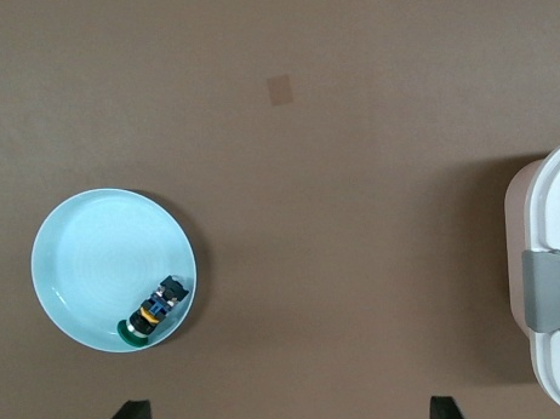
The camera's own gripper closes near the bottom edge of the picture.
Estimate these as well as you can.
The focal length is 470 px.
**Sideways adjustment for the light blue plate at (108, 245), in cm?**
My estimate is 23.5 cm left.

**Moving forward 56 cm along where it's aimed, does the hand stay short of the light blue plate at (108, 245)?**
no

